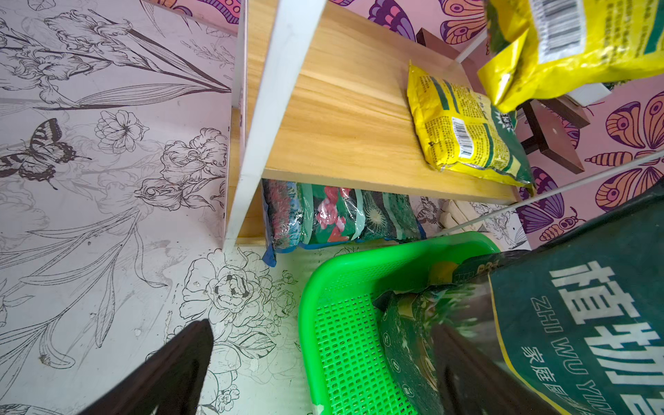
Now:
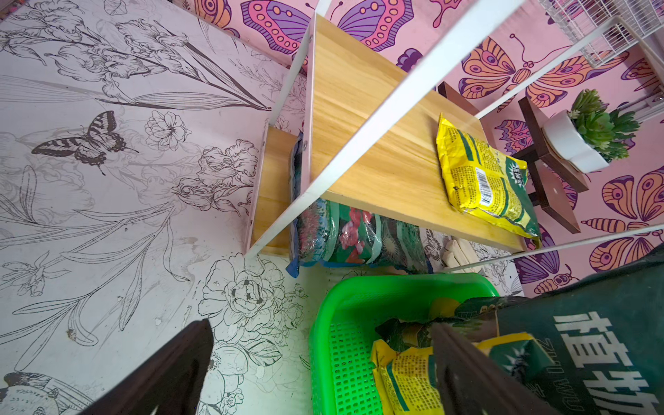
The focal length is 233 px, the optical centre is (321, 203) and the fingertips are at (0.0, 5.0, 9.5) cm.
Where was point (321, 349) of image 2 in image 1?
[306, 336]
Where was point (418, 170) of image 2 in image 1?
[386, 130]
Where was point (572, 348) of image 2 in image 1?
[571, 304]
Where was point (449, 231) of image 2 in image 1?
[427, 193]
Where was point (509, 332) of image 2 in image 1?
[503, 294]
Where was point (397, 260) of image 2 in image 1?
[384, 232]
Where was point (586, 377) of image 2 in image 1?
[587, 334]
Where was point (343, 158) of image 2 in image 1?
[265, 126]
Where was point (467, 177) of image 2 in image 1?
[442, 129]
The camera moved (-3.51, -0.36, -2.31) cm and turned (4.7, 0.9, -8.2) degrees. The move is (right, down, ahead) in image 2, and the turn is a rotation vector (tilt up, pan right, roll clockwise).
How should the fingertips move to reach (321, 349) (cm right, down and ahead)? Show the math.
In image 1: (306, 336)
Lens distortion: small
With the camera's turn undone = (306, 336) rotated by (-4.7, -0.9, 8.2) degrees = (280, 359)
Shift in x = 280 - 321 = -41 px
Pixels from centre = 280 - 321 = -41 px
Depth = (focal length * move right - pixels from centre * move ahead) / shift = (233 * (-3.51) - (-41) * (-2.31)) / (-41) = (-817.83 - 94.71) / (-41) = -912.54 / (-41) = 22.3 cm
Right of the camera: about 0.0 cm
Down from the camera: about 13.1 cm
Offset = (right, down, depth) - fingertips = (0.0, 13.1, 22.3) - (0.0, 5.0, 9.5) = (0.0, 8.1, 12.8) cm
Between the fingers? no
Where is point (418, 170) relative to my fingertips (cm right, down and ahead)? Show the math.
In image 1: (386, 130)
Lens distortion: small
With the camera's turn undone = (386, 130) rotated by (-4.7, -0.9, 8.2) degrees = (389, 160)
Shift in x = 389 - 418 = -29 px
Pixels from centre = 389 - 321 = 68 px
Depth = (focal length * move right - pixels from centre * move ahead) / shift = (233 * (-3.51) - 68 * (-2.31)) / (-29) = (-817.83 - (-157.08)) / (-29) = -660.75 / (-29) = 22.8 cm
Right of the camera: about 9.5 cm
Down from the camera: about -3.0 cm
Offset = (right, down, depth) - fingertips = (9.5, -3.0, 22.8) - (0.0, 5.0, 9.5) = (9.5, -8.0, 13.3) cm
Between the fingers? no
